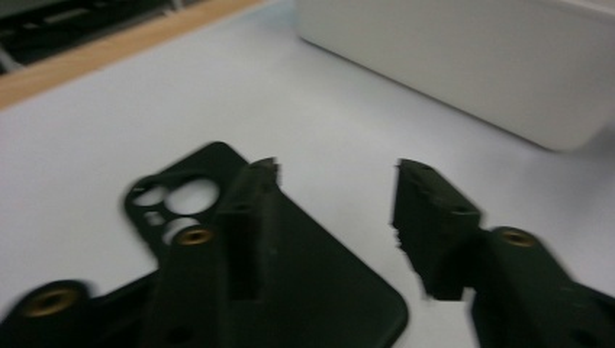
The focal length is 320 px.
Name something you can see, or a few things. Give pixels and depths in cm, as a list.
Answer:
- black phone case [327,289]: 15.3 cm

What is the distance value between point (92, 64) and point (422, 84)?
0.333m

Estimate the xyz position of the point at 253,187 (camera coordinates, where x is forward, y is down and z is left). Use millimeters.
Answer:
(89, 4, 15)

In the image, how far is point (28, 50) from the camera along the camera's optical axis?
1.459 meters

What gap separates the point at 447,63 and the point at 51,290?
0.253 metres

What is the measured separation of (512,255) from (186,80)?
27.8 cm

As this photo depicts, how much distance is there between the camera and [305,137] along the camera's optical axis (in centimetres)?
23.4

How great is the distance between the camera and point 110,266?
16.9 centimetres

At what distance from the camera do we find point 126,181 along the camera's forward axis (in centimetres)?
20.6

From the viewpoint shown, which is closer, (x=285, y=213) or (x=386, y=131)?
(x=285, y=213)

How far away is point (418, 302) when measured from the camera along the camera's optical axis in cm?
15.9

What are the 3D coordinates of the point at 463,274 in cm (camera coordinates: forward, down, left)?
(8.0, 2.6, -4.0)

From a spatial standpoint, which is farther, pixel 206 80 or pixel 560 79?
pixel 206 80

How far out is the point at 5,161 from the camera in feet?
0.705

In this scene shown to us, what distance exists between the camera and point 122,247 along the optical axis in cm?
17.6

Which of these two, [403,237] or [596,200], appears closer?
[403,237]

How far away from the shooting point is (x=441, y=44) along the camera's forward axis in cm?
22.6

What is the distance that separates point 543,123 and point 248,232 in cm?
22.9
